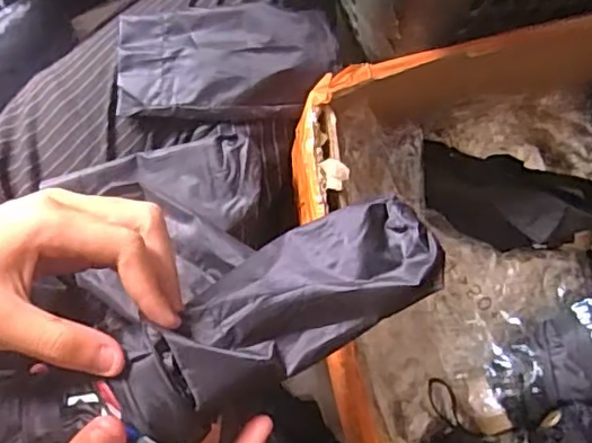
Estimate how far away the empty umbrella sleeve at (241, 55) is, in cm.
47.2
